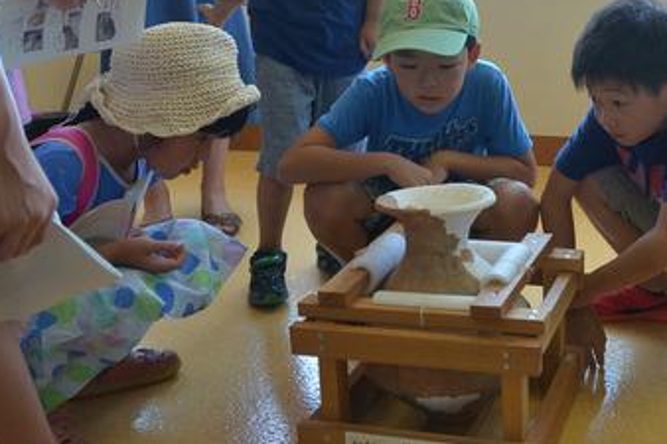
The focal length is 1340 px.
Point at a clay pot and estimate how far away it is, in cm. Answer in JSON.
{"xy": [437, 275], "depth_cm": 214.0}
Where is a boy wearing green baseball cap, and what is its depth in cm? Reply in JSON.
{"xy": [417, 125], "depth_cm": 260.3}
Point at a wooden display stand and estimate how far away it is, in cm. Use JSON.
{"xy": [443, 348], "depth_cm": 204.2}
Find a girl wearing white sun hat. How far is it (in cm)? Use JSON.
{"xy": [125, 160], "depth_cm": 224.9}
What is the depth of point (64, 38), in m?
2.170
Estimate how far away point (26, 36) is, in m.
2.129
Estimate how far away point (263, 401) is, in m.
2.391
